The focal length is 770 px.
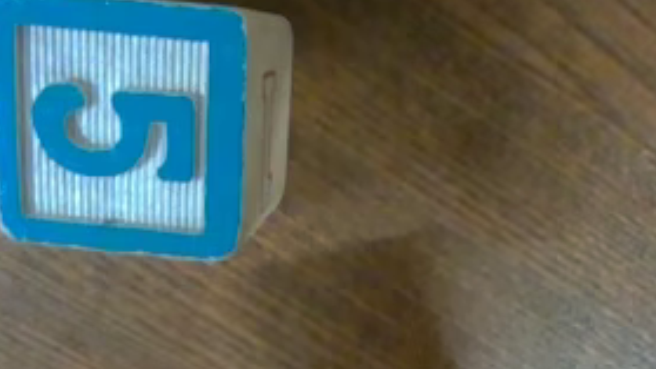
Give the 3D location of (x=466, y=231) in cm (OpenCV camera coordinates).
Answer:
(2.2, 0.8, 12.1)

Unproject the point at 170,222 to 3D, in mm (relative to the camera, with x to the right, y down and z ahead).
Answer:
(-19, 5, 95)

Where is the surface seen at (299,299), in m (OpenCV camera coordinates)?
(-0.004, 0.019, 0.126)

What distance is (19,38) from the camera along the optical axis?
0.092 m

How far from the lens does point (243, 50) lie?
0.088 metres

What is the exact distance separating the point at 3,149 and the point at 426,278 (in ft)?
0.210

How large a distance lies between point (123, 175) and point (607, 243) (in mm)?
74

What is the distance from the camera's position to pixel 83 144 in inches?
3.70

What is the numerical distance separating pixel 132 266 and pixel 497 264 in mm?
60

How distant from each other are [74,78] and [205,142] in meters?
0.017

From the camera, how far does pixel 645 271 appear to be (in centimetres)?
11.8

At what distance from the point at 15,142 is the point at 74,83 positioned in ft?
0.033

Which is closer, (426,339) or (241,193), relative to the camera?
(241,193)

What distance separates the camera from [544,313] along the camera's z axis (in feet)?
0.399

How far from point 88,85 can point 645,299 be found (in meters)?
0.089

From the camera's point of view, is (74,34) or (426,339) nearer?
(74,34)

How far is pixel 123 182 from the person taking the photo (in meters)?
0.094

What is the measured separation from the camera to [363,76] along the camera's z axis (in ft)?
0.388

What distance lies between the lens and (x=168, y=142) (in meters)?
0.092

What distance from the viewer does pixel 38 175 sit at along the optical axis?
9.5 cm

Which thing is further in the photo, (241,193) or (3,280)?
(3,280)
